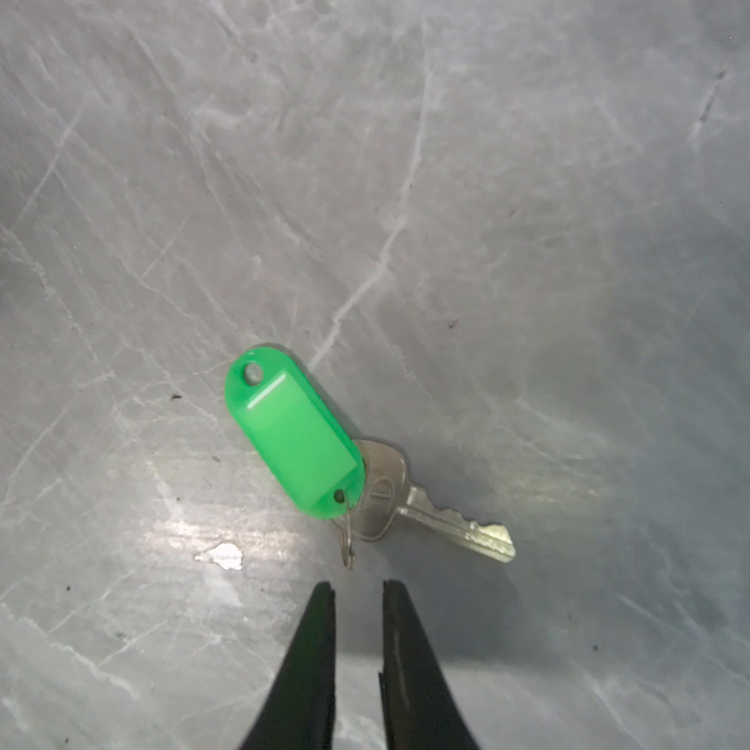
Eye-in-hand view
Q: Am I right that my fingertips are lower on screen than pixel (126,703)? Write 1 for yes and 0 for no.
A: 0
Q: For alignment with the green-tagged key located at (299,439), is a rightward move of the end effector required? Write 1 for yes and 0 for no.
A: 0
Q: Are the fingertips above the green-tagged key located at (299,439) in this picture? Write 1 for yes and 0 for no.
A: 0
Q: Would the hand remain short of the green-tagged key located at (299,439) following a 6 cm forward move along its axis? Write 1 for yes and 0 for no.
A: 0
